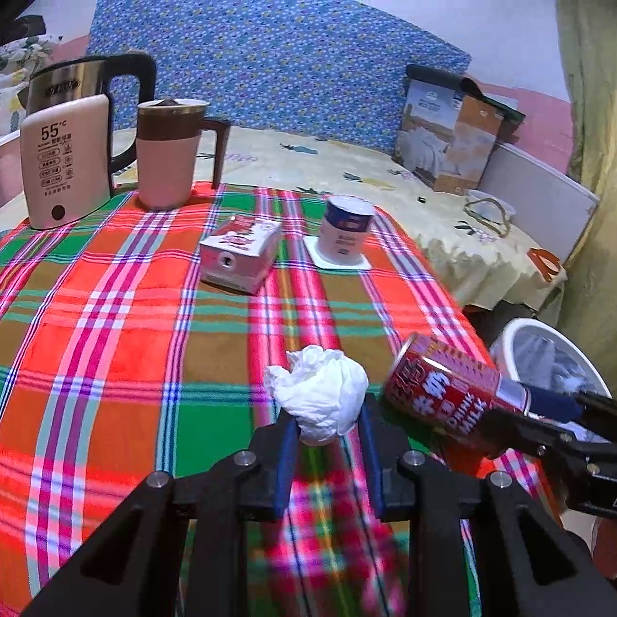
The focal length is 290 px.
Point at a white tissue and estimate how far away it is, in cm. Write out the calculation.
Location: (322, 388)
Edges: (296, 352), (350, 430)
Size in pixels = sqrt((350 - 296)**2 + (430 - 352)**2) = 95 px
True size ~ 3.7 cm
Depth = focal length * true size / size in pixels = 290 * 3.7 / 95 = 11.3 cm
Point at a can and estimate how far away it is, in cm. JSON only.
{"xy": [433, 382], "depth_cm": 14.9}
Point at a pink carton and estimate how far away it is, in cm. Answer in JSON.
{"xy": [238, 256], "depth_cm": 20.4}
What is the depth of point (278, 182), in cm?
66.9
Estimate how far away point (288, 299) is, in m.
0.23
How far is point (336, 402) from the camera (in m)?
0.10
